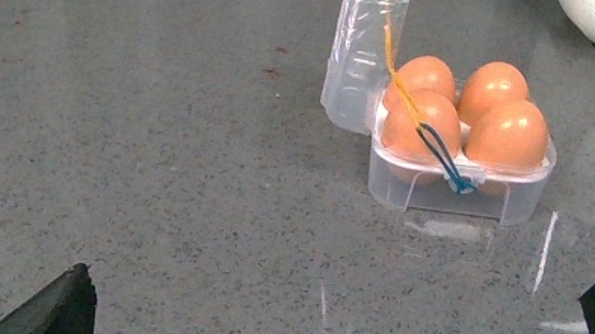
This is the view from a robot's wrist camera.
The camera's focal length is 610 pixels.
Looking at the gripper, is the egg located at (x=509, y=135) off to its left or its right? Right
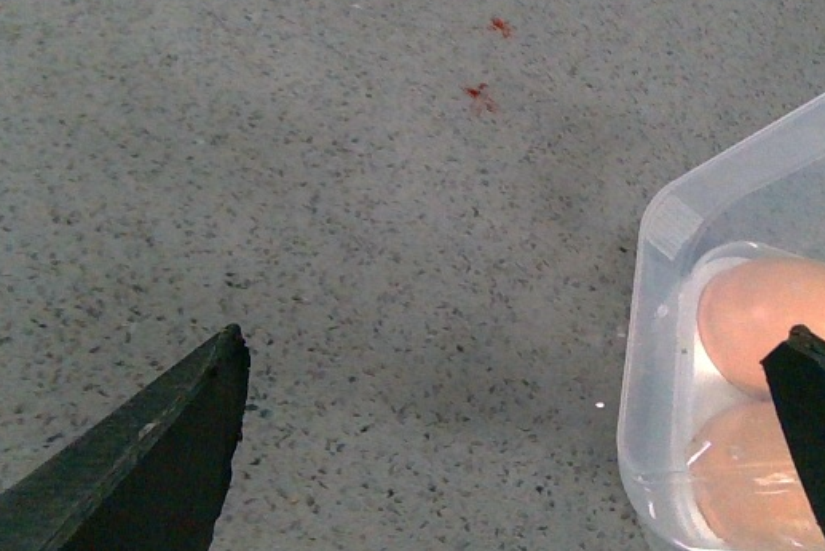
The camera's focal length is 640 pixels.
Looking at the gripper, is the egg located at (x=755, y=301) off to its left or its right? Right
